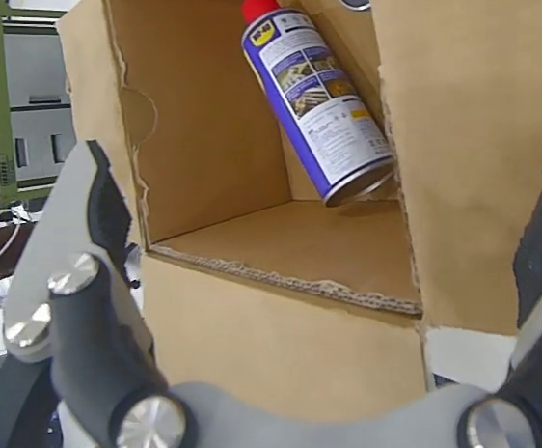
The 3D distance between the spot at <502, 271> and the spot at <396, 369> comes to 5.8 cm.
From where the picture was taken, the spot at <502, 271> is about 14.3 cm away.
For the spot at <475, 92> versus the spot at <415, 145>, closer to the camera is the spot at <475, 92>.
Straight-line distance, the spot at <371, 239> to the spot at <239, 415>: 21.8 cm.
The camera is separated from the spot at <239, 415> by 6.9 cm.
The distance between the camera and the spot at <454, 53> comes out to 13.2 cm.
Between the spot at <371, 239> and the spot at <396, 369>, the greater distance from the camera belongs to the spot at <371, 239>.
